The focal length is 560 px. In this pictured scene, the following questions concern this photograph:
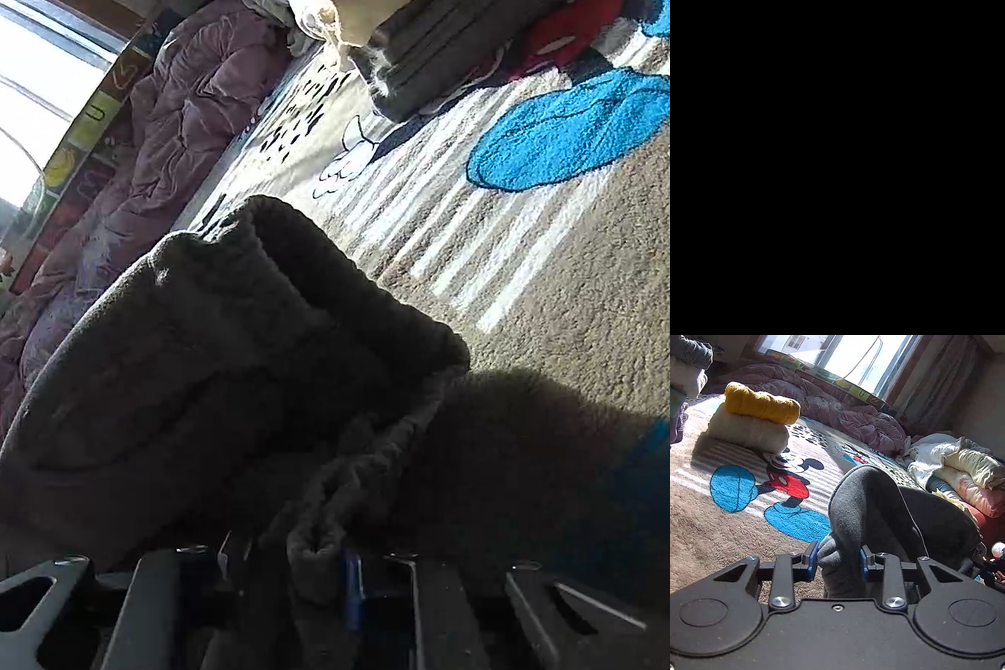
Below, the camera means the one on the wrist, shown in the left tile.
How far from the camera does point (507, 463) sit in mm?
157

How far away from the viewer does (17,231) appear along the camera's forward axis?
1.521 meters

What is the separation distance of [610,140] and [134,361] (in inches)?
7.49

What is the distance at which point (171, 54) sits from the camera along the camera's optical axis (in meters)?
1.332

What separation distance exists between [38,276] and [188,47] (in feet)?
2.688

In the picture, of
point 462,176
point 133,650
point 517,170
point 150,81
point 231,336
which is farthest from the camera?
point 150,81

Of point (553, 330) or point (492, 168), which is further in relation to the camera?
point (492, 168)

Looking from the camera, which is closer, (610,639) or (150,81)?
(610,639)

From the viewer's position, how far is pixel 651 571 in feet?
0.340

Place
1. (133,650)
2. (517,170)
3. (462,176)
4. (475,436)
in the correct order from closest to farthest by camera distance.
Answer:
(133,650) → (475,436) → (517,170) → (462,176)

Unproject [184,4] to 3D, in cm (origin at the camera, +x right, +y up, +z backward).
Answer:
(-43.1, 102.4, -143.8)

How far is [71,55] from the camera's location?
149.6 centimetres

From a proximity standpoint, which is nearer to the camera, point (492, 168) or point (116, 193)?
point (492, 168)

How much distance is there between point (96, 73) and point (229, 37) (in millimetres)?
604

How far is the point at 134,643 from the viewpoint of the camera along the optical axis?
0.197 feet

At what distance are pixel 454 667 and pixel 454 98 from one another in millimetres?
359

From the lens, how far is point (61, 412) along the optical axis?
12.4 cm

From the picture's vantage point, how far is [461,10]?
33.8cm

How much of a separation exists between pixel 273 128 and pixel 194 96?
553 mm

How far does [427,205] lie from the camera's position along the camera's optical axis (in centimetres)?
28.9

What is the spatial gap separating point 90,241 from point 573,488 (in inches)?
60.90

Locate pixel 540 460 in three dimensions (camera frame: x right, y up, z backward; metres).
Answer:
(0.059, -0.035, -0.149)

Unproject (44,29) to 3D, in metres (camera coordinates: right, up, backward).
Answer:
(-0.903, 1.027, -1.427)
